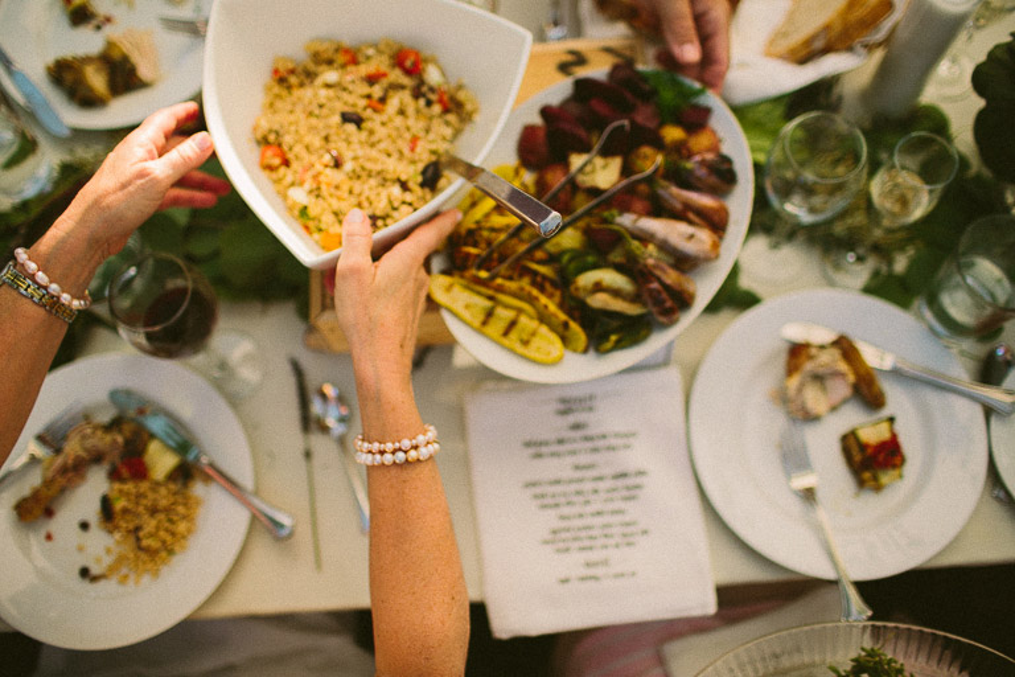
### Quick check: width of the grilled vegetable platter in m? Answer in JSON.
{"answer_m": 0.303}

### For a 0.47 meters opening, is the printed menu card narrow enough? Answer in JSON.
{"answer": true}

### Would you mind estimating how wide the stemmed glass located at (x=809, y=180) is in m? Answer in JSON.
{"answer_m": 0.088}

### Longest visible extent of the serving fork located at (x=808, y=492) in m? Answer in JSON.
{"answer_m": 0.180}

